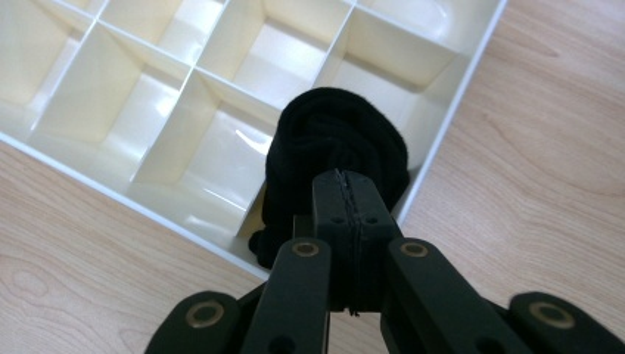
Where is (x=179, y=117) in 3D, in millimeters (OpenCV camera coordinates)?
(-71, -32, 171)

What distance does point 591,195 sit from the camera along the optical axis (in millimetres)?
195

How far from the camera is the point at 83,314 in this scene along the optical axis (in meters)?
0.196

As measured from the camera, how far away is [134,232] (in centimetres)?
20.0

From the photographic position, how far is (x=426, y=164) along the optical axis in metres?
0.123

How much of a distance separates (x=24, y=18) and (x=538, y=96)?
12.43 inches

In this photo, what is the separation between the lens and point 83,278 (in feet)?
0.649

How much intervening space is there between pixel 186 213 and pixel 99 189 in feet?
0.139

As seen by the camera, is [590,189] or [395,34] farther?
[590,189]

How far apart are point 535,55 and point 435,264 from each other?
0.206m

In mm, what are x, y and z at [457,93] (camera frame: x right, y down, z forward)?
(57, -33, 125)

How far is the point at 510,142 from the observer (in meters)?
0.199

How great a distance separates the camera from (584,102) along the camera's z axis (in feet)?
0.657

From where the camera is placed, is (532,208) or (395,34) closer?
(395,34)

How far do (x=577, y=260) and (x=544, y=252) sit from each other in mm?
19

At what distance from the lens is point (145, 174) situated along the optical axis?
166 millimetres
